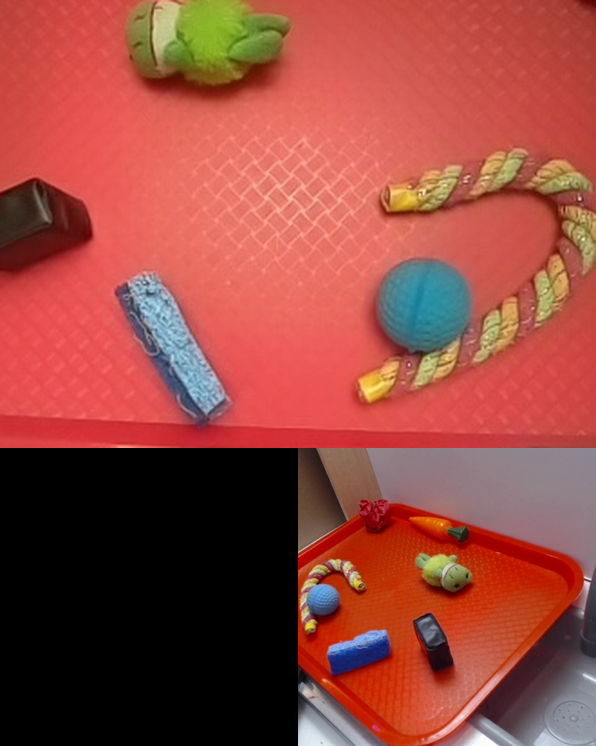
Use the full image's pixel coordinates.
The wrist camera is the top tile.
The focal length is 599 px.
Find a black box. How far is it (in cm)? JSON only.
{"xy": [20, 224], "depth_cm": 25.5}
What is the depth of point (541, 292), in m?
0.274
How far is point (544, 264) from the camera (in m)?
0.281
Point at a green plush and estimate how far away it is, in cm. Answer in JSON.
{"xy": [208, 37], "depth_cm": 26.8}
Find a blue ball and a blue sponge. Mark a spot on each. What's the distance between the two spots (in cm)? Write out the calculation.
Blue ball: pixel (425, 304), depth ≈ 26.1 cm
Blue sponge: pixel (172, 347), depth ≈ 26.4 cm
Gap across the image ≈ 11.3 cm
Depth gap = 26.4 − 26.1 = 0.3 cm
Straight-line distance = √(gap across the image² + depth gap²) = √(11.3² + 0.3²) = 11.3 cm
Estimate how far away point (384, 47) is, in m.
0.300
